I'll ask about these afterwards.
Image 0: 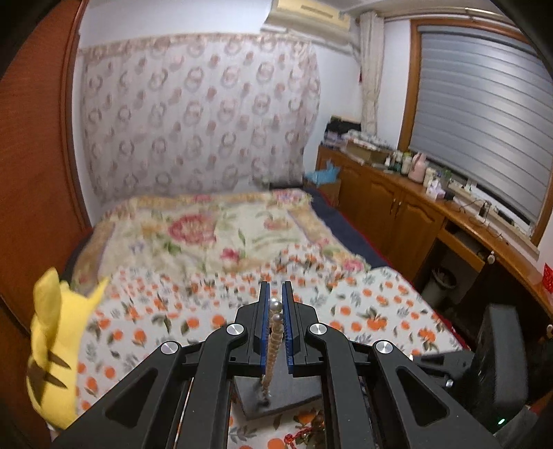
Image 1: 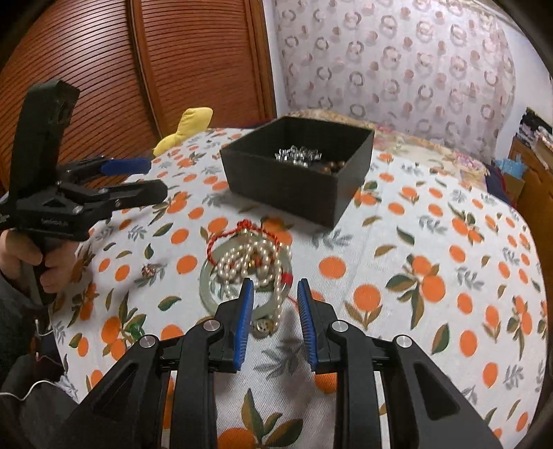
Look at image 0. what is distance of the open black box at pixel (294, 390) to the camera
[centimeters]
Close to 19.3 centimetres.
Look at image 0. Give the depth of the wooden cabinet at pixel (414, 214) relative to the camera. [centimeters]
Around 122.2 centimetres.
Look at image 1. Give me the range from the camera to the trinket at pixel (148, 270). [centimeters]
Estimated at 17.5 centimetres.
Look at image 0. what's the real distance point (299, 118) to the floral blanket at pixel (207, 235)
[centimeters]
My estimate is 154.7 centimetres.
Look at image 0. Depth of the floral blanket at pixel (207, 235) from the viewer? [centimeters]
It's 98.5 centimetres away.
